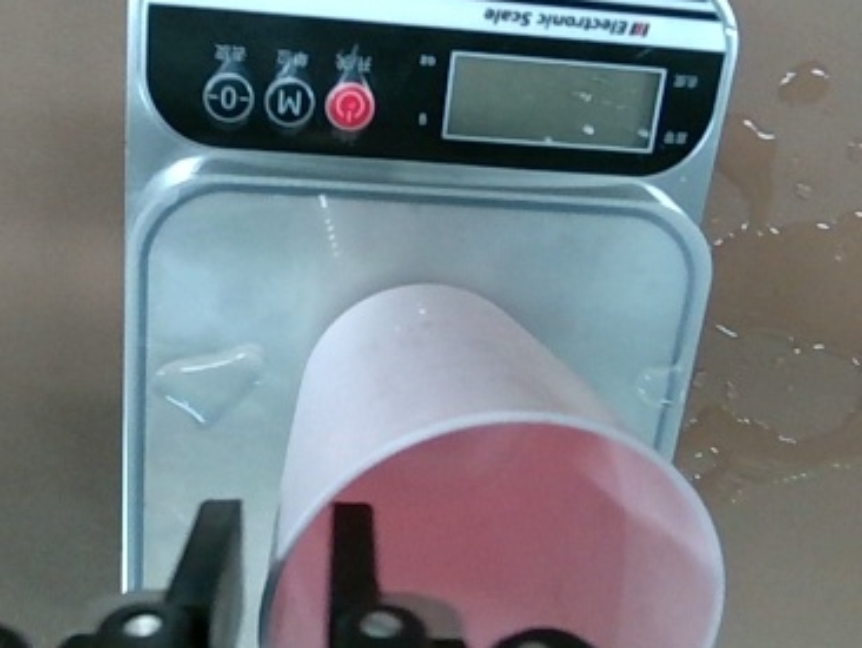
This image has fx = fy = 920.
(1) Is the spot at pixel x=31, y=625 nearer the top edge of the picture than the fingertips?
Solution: No
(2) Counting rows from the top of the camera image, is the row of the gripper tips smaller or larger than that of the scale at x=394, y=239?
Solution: Larger
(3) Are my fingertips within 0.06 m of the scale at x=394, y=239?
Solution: No
